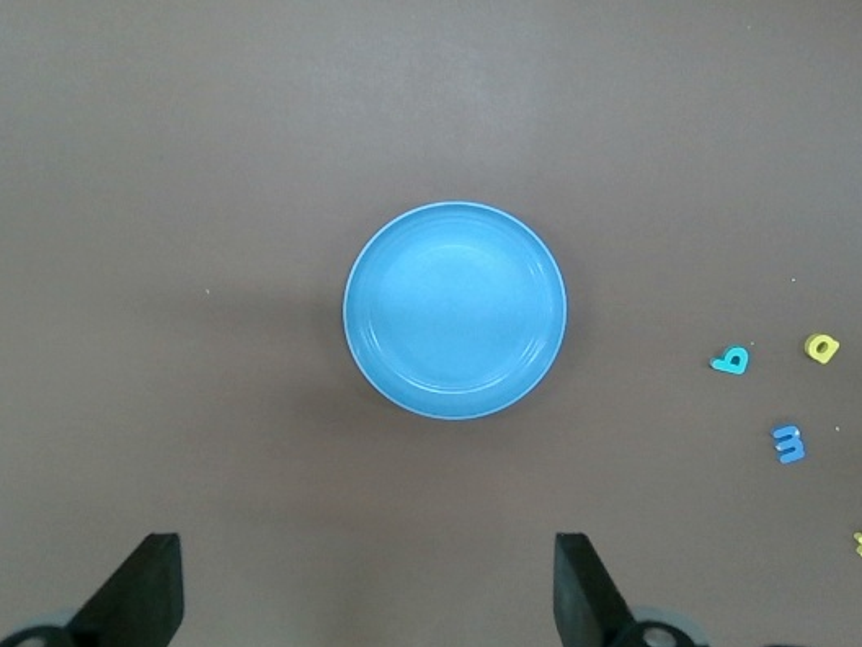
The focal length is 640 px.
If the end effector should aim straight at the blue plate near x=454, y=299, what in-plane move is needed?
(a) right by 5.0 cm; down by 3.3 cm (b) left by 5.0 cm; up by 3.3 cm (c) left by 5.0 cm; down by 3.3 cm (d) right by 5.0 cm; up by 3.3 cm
(d)
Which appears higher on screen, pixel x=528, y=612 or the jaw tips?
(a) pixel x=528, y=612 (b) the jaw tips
(b)
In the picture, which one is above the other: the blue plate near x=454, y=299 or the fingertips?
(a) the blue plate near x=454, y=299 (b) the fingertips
(a)
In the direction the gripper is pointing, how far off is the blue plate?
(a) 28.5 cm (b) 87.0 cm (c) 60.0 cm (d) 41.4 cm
(d)
